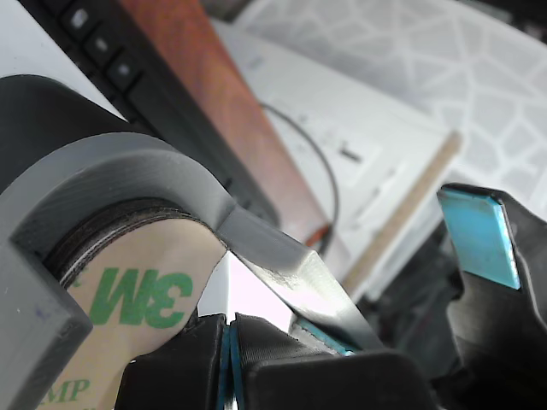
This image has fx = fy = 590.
In three-dimensional space, how far apart are the point at (373, 201) and the point at (505, 96) in centimeters? Round it. Write numbers in words. Eighty-four centimetres
If I'm looking through this camera, how far away is the point at (369, 124) in centimeters? Round it. Write numbers in words. One hundred sixty-three centimetres
Could you figure out which of the grey fixture @ (129, 162) and the point at (426, 254) is farther away? The point at (426, 254)
Locate the blurry black keyboard with one point. (94, 42)
